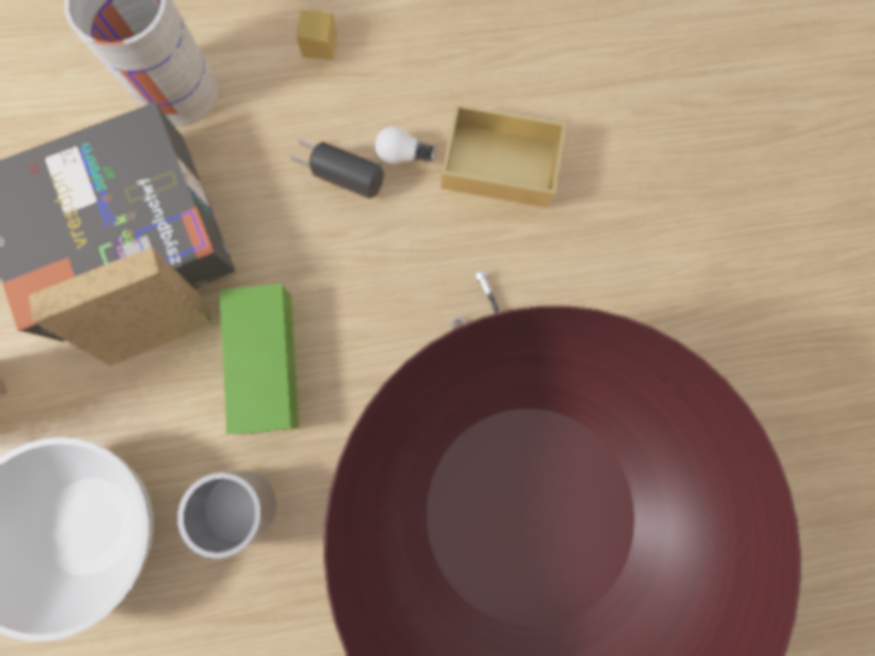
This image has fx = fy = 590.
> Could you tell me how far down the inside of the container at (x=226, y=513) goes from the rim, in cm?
3.5
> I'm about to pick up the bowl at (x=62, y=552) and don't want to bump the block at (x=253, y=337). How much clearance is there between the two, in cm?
5.3
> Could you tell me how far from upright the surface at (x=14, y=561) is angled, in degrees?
39
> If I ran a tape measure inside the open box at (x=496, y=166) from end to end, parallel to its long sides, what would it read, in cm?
7.2
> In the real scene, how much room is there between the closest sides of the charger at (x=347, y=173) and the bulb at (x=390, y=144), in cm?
0.7
